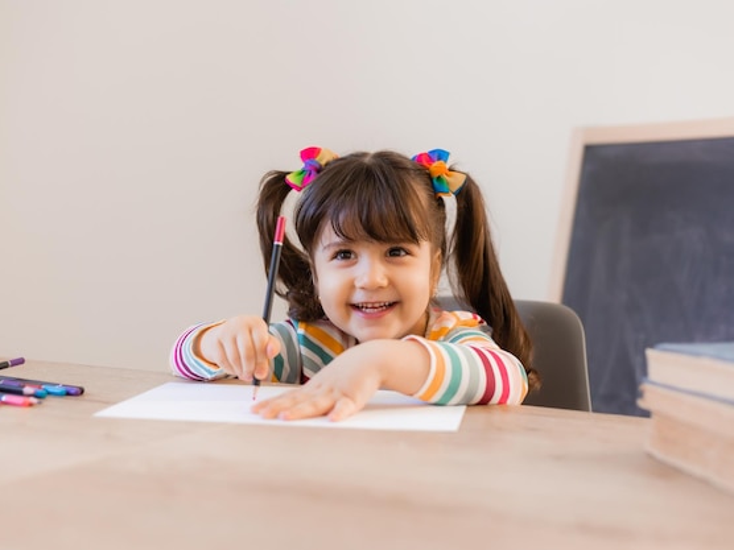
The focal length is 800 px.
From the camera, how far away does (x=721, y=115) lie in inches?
72.2

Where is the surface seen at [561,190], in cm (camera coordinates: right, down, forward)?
(48, -21, 196)

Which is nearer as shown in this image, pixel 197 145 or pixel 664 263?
pixel 664 263

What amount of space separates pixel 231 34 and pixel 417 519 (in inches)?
77.8

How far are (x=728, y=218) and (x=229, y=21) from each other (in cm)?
139

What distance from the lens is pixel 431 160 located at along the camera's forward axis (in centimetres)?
126

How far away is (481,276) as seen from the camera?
1.31 m

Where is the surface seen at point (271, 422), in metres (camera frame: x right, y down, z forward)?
(-0.08, 0.13, 0.69)

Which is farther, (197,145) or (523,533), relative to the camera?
(197,145)

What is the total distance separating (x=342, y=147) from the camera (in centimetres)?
213

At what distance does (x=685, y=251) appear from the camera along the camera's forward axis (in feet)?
5.57

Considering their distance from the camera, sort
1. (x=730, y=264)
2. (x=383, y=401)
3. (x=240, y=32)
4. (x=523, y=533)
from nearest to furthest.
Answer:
(x=523, y=533)
(x=383, y=401)
(x=730, y=264)
(x=240, y=32)

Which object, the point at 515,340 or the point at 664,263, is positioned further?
the point at 664,263

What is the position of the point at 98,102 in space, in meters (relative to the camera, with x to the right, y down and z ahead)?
(-0.79, -0.51, 2.33)

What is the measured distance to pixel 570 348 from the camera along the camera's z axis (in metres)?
1.27

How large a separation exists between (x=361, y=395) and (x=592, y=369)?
1135 millimetres

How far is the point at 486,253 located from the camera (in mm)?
1313

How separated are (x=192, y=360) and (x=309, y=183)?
0.36 meters

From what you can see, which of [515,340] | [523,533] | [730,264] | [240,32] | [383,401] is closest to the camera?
[523,533]

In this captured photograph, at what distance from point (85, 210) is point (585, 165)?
1.44 m

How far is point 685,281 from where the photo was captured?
5.55 feet

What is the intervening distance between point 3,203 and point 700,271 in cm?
199

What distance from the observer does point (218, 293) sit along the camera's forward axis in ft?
7.46
